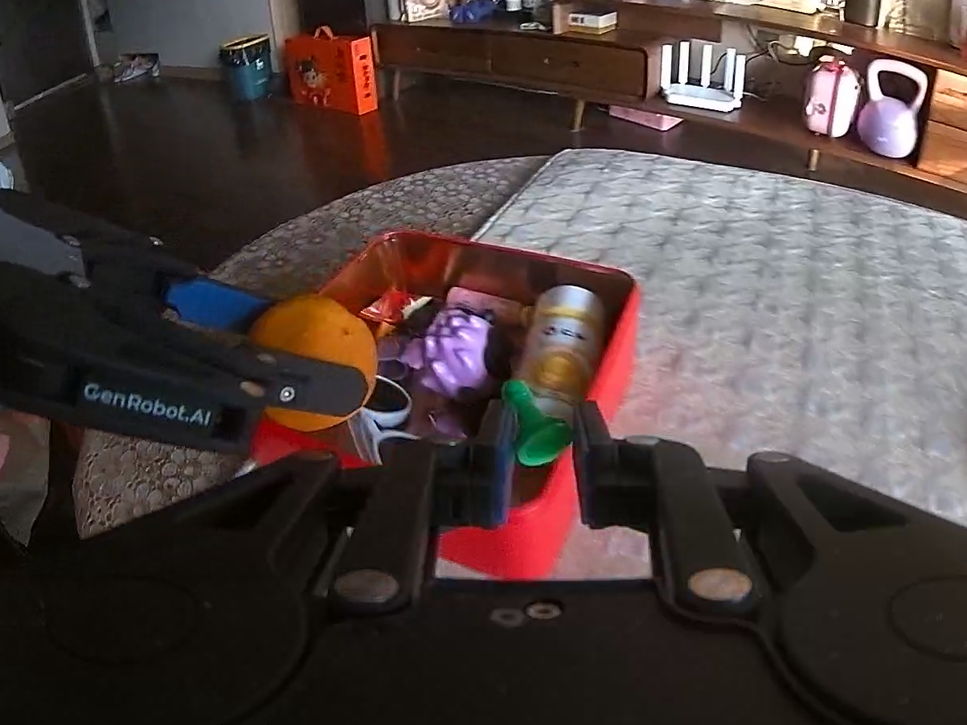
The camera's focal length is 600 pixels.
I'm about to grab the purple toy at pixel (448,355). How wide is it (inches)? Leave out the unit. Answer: 2.0
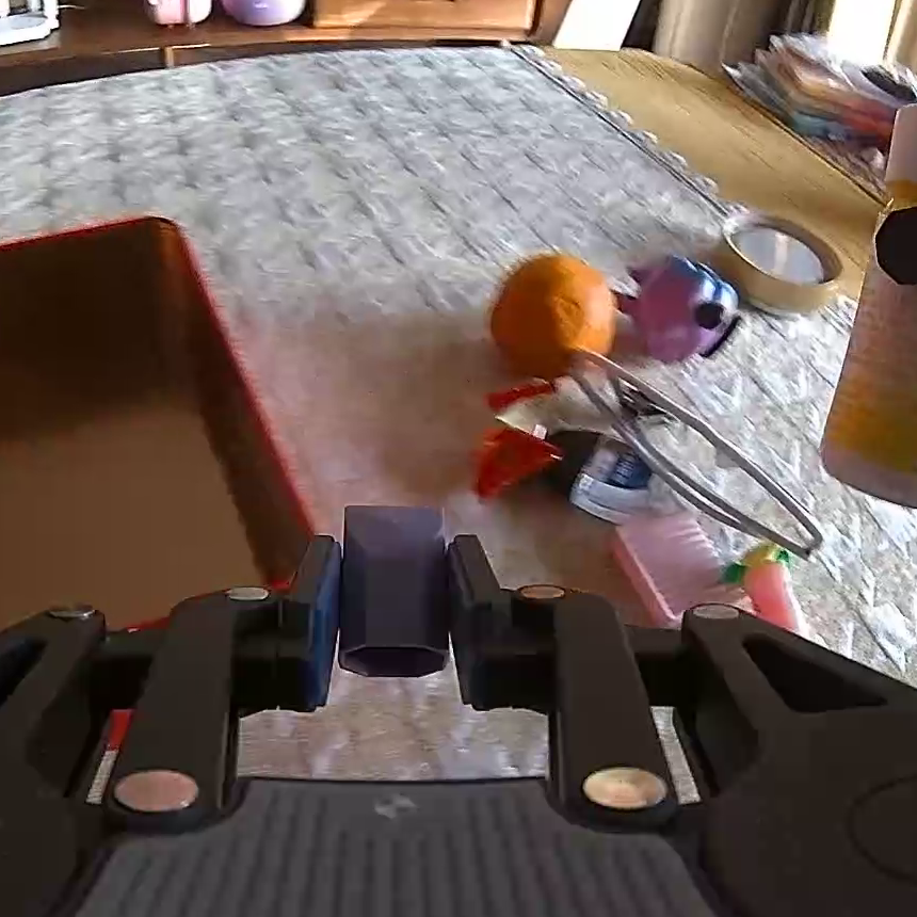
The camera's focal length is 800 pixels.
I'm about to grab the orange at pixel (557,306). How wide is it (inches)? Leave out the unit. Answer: 2.0
